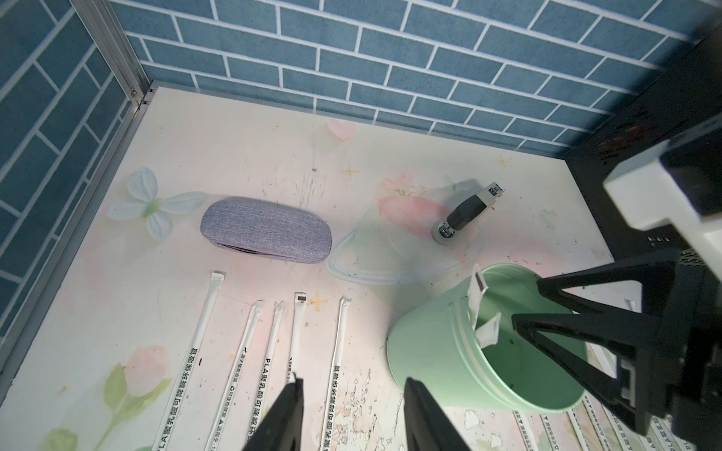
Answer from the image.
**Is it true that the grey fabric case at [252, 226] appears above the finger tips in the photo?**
Yes.

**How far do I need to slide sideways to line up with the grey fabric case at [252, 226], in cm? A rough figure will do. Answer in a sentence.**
Laterally, the grey fabric case at [252, 226] lies away from the gripper tips by 12 centimetres to the left.

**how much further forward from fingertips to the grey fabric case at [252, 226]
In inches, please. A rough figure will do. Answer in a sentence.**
The approach-axis offset between the TCP and the grey fabric case at [252, 226] is 9 inches.

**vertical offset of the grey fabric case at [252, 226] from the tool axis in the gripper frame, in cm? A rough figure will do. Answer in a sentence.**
In the gripper's own frame, the vertical correction needed to align with the grey fabric case at [252, 226] is 4 centimetres down.

